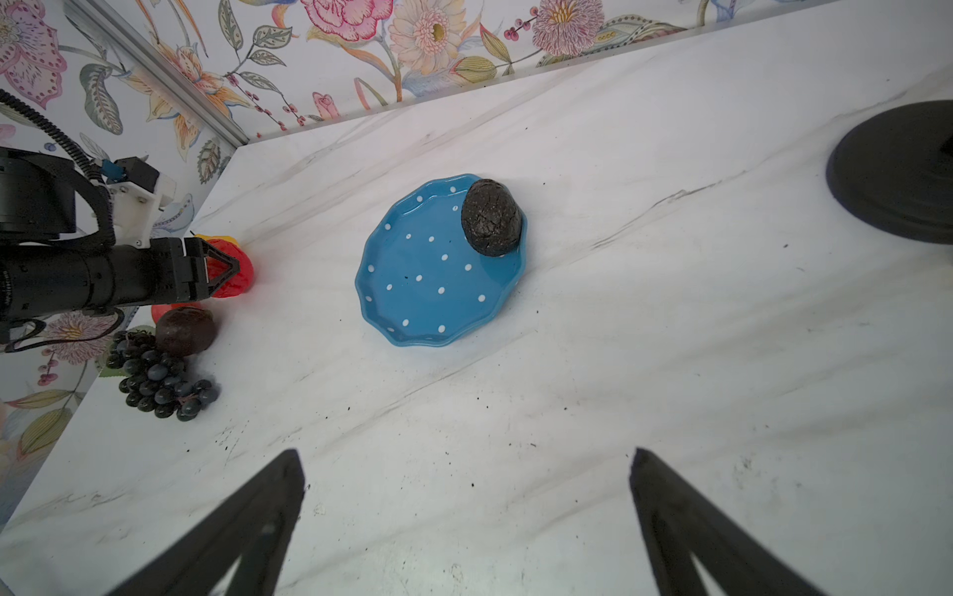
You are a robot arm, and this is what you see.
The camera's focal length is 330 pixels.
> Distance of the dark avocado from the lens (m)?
Approximately 0.297 m.
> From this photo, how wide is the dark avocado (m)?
Approximately 0.057 m.
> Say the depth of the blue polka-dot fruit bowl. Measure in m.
Approximately 0.359 m.
